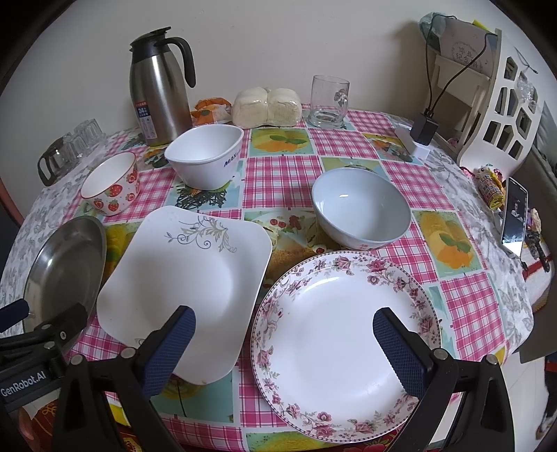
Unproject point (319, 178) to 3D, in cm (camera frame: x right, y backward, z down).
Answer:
(4.2, -23.1, -7.5)

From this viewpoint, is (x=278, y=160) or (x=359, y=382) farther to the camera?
(x=278, y=160)

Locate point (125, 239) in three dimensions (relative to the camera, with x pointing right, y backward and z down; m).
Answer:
(-0.219, -0.241, -0.007)

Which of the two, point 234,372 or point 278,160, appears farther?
point 278,160

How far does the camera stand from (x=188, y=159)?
29.8cm

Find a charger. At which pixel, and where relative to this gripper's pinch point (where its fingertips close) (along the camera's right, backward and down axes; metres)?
[423, 134], offset (0.302, -0.211, -0.274)

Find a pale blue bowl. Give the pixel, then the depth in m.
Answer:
(362, 209), 0.256 m

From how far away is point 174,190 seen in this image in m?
0.294

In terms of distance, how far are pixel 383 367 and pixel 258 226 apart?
0.189 metres

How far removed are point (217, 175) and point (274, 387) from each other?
0.254 metres

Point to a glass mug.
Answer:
(327,103)

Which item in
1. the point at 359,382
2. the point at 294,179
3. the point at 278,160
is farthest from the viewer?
the point at 278,160

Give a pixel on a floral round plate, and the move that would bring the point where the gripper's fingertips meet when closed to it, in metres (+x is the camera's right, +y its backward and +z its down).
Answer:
[345,344], offset (0.057, -0.048, 0.056)

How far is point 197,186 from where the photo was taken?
285 millimetres

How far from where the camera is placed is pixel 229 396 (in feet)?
0.486

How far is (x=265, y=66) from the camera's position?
16.73 inches

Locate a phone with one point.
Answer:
(515, 216)

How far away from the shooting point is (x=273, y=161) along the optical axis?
0.331 meters

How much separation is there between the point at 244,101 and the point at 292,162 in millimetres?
174

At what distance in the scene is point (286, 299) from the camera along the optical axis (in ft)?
0.623

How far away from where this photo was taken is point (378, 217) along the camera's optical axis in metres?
0.243

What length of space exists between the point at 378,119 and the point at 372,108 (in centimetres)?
11.9
